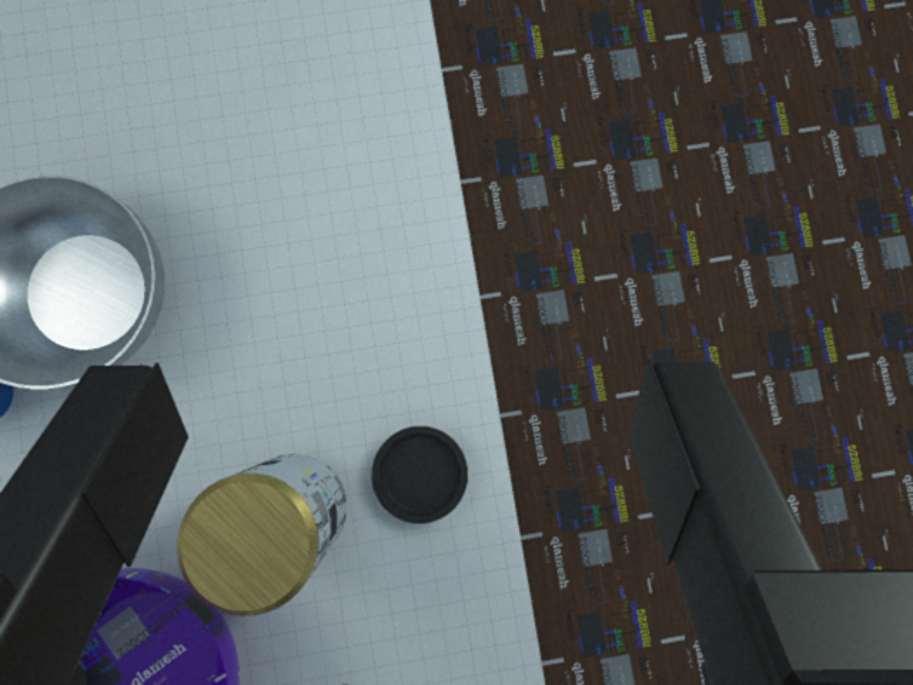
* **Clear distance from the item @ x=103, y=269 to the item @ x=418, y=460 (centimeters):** 17.0
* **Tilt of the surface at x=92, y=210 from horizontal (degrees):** 48
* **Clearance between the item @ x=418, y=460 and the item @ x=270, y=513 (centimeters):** 2.0
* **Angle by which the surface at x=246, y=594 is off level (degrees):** 0
